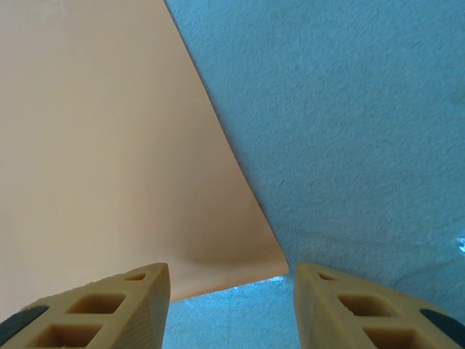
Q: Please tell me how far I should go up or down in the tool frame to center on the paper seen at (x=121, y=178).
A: The gripper should go 2.2 cm up.
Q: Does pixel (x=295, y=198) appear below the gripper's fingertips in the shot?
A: No.
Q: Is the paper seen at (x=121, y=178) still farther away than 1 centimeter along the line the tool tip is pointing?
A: yes
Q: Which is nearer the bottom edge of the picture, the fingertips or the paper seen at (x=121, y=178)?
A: The fingertips are nearer the bottom of the picture than the paper seen at (x=121, y=178).
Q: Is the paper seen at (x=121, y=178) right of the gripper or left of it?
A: From what I can see, left.
